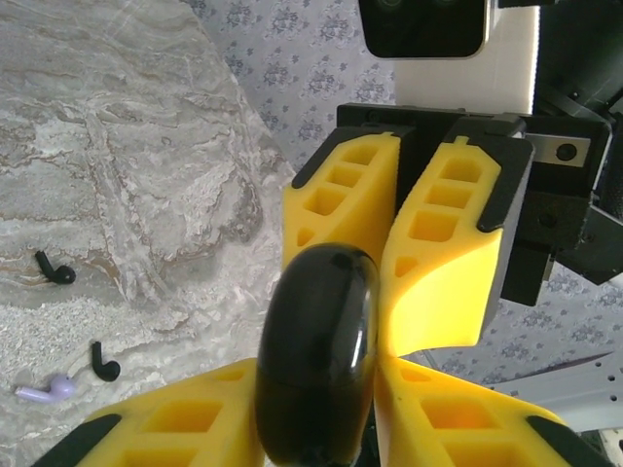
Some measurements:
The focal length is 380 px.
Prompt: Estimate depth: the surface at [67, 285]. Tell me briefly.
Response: The camera is separated from the surface at [67, 285] by 292 millimeters.

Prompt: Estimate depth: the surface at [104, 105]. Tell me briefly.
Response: The camera is separated from the surface at [104, 105] by 388 millimeters.

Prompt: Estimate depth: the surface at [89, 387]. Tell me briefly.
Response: The camera is separated from the surface at [89, 387] by 276 millimeters.

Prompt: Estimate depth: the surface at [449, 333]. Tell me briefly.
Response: The camera is separated from the surface at [449, 333] by 97 millimeters.

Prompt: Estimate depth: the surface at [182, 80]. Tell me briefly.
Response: The camera is separated from the surface at [182, 80] by 510 millimeters.

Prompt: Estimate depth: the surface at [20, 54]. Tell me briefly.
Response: The camera is separated from the surface at [20, 54] by 336 millimeters.

